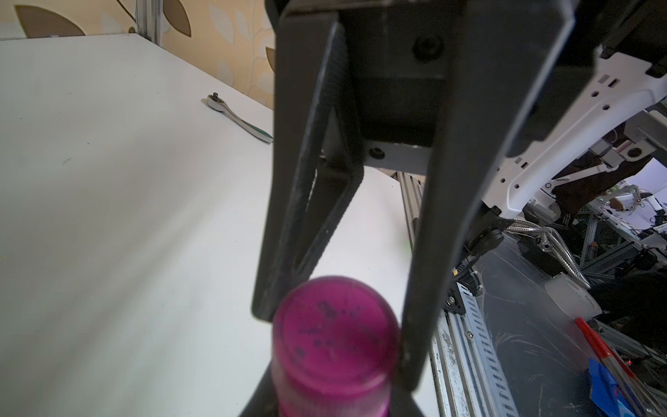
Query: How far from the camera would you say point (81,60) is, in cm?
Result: It's roughly 37.5 centimeters from the lens.
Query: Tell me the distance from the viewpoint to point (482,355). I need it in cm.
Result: Close to 34.3 centimeters.
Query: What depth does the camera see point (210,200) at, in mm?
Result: Roughly 306 millimeters from the viewpoint.
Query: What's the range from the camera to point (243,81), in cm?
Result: It's roughly 61.1 centimeters from the lens.
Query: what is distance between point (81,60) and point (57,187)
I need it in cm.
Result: Best guess: 28.0 centimeters.
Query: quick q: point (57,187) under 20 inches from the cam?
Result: yes
